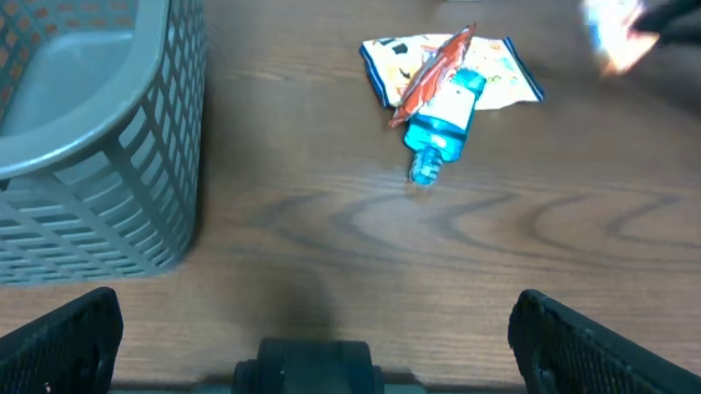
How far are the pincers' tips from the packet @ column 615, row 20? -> From the end effector fingertips to the packet @ column 615, row 20 it is 438 mm.
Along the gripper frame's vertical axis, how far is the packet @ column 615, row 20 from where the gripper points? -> The up/down move of the end effector in its own frame that lines it up with the packet @ column 615, row 20 is 32 mm up.
